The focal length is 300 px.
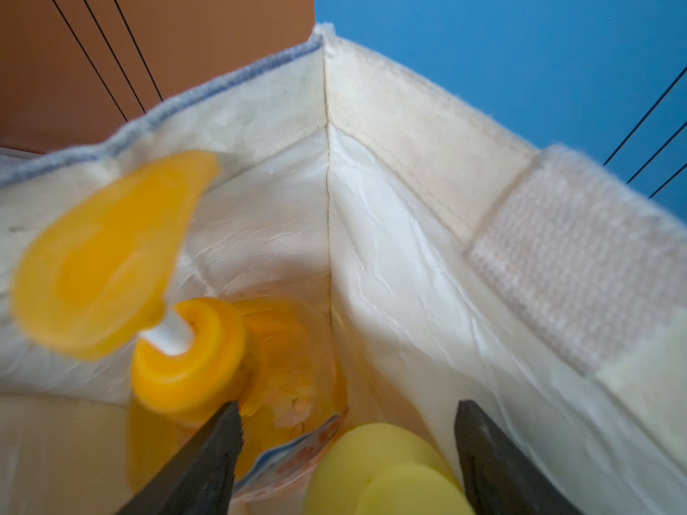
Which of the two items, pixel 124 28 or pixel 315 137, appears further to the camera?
pixel 124 28

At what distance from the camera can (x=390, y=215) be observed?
0.103m

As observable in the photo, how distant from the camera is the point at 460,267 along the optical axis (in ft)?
0.276

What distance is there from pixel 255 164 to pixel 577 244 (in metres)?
0.096

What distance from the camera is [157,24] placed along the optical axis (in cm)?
30.7

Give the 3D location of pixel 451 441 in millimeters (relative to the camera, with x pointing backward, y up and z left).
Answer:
(-105, -61, -38)

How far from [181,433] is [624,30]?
1.282 ft

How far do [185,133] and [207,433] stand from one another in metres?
0.076

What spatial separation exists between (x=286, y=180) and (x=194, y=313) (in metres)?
0.056

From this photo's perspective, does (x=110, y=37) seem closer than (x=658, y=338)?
No

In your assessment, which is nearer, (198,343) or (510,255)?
(510,255)

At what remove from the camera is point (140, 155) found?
0.077 meters

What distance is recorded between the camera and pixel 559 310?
0.211 feet

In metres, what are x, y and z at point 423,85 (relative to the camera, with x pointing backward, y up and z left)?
(-0.079, 0.044, -0.022)

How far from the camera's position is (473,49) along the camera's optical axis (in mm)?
266

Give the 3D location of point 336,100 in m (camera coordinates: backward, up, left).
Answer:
(-0.100, 0.050, 0.002)

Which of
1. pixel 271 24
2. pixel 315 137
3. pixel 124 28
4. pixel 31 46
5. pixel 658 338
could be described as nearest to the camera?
pixel 658 338

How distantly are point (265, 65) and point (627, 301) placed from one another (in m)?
0.103

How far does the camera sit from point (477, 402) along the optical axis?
3.63 inches

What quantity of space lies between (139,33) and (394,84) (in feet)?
1.245

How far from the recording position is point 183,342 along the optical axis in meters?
0.089

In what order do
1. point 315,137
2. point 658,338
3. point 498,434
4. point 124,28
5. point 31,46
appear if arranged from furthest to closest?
point 31,46 > point 124,28 > point 315,137 > point 498,434 > point 658,338

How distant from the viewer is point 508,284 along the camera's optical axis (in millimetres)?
72
